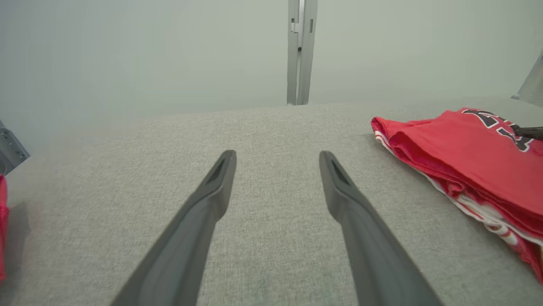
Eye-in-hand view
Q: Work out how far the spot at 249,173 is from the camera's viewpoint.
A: 9.7 inches.
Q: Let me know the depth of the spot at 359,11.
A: 23.5 inches.
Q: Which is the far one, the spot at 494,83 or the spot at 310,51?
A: The spot at 494,83.
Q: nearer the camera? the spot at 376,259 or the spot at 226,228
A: The spot at 376,259.
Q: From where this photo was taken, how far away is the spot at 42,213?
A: 8.2 inches.
